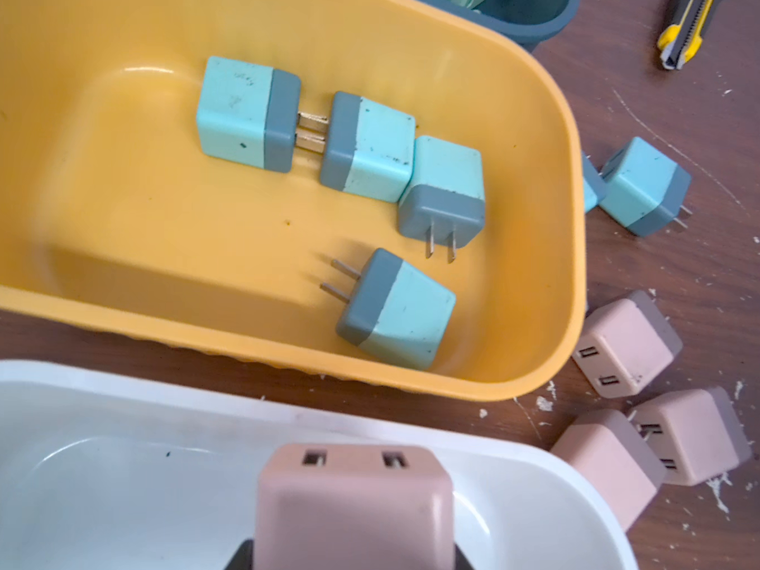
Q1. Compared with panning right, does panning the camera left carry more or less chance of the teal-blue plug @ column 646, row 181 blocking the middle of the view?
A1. Less

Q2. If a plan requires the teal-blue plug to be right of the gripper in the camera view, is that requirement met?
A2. Yes

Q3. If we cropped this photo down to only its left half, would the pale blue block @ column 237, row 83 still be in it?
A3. Yes

